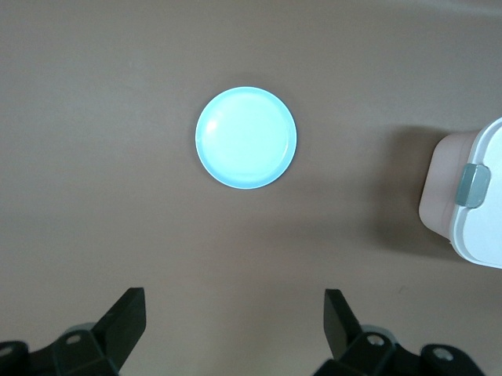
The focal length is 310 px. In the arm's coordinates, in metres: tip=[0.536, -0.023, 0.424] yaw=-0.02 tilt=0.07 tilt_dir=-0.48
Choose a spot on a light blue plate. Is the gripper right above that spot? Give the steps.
Light blue plate: at (246, 131)
Spot straight below the gripper: (235, 197)
Gap right in the image ≈ 0.024 m
Gap up in the image ≈ 0.126 m
Image right, in the arm's axes = (cos(yaw), sin(yaw)) = (cos(-0.02), sin(-0.02)) = (1.000, -0.020)
Image up, in the arm's axes = (-sin(yaw), cos(yaw)) = (0.020, 1.000)
Move = gap right × image right + gap up × image up = 0.024 × (1.000, -0.020) + 0.126 × (0.020, 1.000) = (0.027, 0.126) m
Goal = tip + move = (0.536, -0.023) + (0.027, 0.126) = (0.563, 0.103) m
Distance to move = √(0.027² + 0.126²) = 0.129 m
Lined up (within 0.02 m)? 0.129 ≥ 0.02, so no
